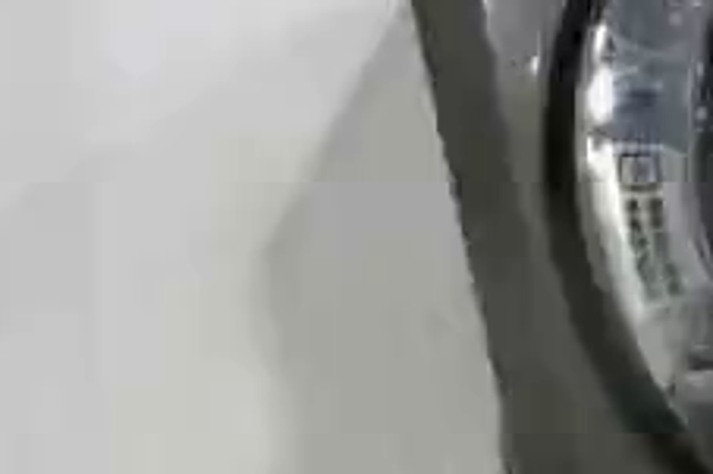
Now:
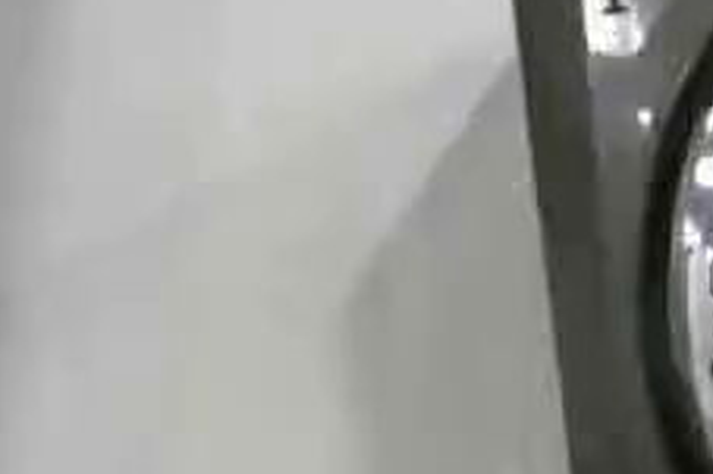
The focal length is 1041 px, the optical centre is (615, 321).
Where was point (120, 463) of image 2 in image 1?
[37, 449]
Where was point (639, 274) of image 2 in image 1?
[545, 192]
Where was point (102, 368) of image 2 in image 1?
[5, 355]
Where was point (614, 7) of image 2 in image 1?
out of view
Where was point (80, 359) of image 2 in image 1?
out of view
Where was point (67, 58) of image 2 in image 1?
out of view
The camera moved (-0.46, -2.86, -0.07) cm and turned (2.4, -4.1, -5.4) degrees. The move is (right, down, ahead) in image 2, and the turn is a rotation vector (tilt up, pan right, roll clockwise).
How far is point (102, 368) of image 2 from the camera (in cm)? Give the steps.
In image 1: (5, 355)
Lens distortion: small
With the camera's turn undone = (5, 355) rotated by (-2.4, 4.1, 5.4) degrees = (98, 344)
Shift in y = 344 - 368 = -24 px
Pixels from centre = 344 - 321 = 23 px
Depth = (focal length * move down - pixels from centre * move ahead) / shift = (1041 * (-2.86) - 23 * (-0.07)) / (-24) = (-2977.26 - (-1.61)) / (-24) = -2975.65 / (-24) = 124.0 cm
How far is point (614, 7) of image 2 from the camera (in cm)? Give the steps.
In image 1: out of view, so can't triangulate
Depth by eye ≈ 64.0 cm
